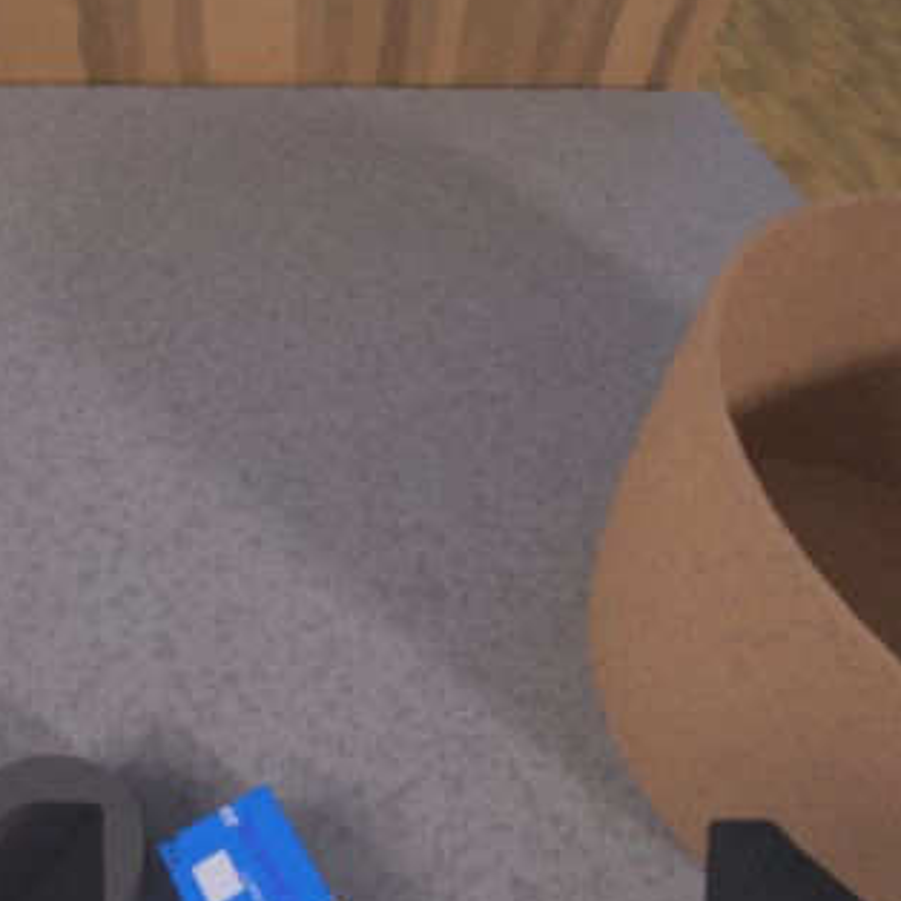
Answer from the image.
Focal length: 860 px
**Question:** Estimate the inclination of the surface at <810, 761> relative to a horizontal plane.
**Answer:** 88 degrees

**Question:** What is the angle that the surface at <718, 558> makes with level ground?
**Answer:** 89 degrees

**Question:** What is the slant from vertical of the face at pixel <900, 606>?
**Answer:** 90 degrees

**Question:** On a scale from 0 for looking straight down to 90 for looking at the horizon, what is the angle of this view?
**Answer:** 42 degrees

